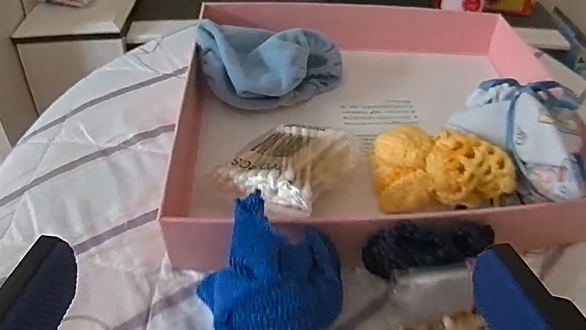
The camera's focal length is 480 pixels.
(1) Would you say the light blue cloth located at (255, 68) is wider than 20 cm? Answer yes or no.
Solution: No
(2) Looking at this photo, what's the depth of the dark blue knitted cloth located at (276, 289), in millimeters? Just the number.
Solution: 215
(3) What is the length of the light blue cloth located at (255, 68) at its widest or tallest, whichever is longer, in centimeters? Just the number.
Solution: 12
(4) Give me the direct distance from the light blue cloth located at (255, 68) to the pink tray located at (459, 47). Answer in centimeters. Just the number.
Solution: 23
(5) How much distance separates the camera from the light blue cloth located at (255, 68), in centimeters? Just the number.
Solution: 37
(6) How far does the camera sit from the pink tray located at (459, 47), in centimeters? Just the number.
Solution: 46
